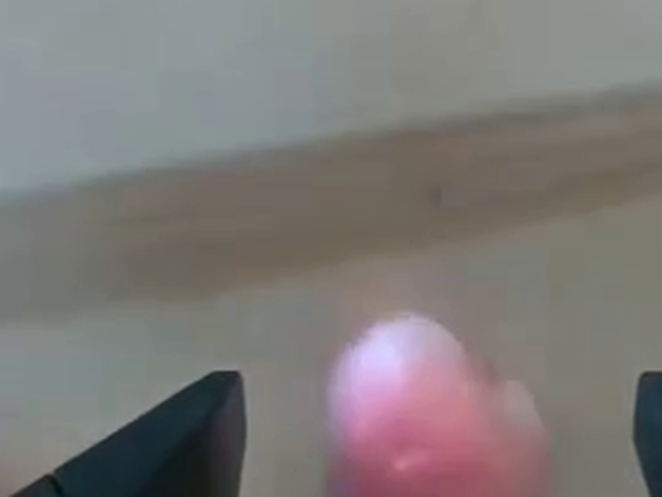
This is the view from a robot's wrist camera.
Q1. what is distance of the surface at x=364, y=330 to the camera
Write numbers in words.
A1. twelve centimetres

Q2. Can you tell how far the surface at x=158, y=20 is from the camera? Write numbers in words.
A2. eleven centimetres

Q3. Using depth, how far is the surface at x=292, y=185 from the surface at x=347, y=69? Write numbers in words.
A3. two centimetres

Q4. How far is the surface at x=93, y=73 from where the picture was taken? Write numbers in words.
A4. twelve centimetres

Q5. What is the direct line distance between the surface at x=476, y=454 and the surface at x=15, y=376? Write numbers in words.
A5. seven centimetres

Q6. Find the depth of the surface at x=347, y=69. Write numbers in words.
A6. eleven centimetres

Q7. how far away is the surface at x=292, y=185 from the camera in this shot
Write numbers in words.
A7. twelve centimetres

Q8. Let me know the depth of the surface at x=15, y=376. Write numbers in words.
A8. thirteen centimetres

